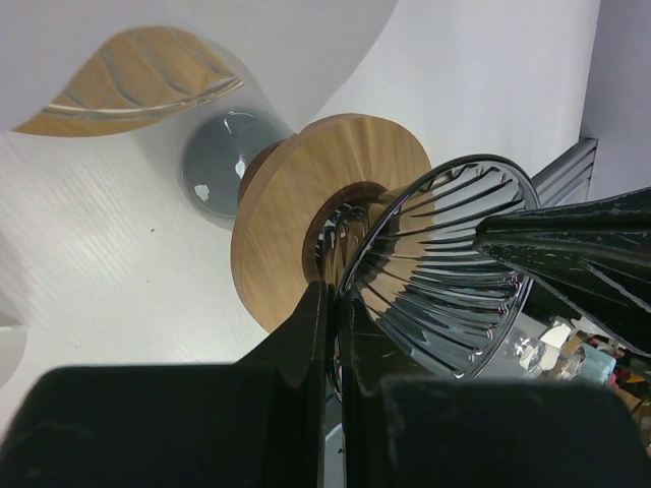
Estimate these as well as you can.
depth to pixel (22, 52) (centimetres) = 20.0
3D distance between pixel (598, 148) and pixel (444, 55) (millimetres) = 464
